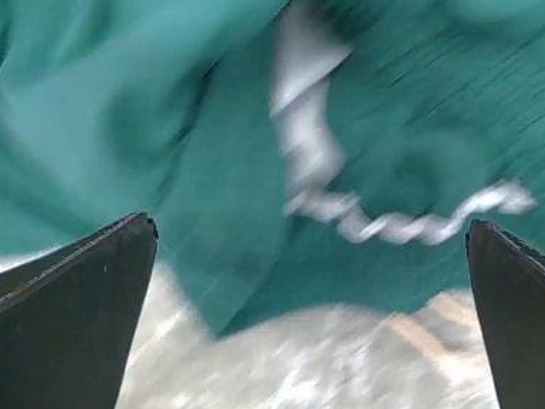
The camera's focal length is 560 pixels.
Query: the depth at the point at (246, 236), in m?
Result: around 0.220 m
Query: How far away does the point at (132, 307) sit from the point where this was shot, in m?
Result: around 0.140 m
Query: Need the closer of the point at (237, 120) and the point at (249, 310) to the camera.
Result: the point at (237, 120)
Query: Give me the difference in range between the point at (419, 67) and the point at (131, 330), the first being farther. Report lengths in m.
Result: around 0.092 m
